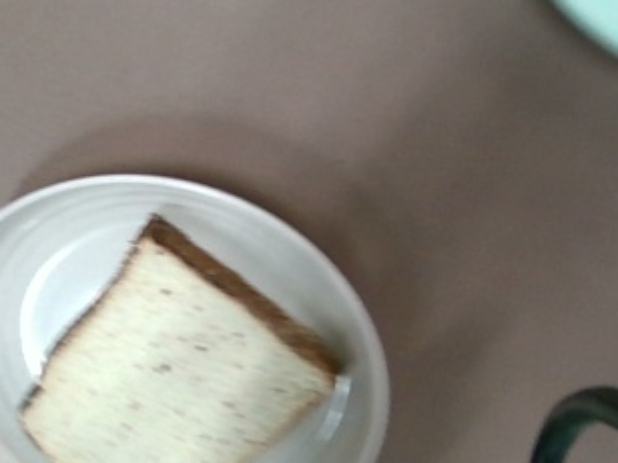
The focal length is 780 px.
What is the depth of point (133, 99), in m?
0.308
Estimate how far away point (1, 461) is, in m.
0.364
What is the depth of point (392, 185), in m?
0.312
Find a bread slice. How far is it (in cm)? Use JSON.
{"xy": [185, 371], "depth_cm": 34.2}
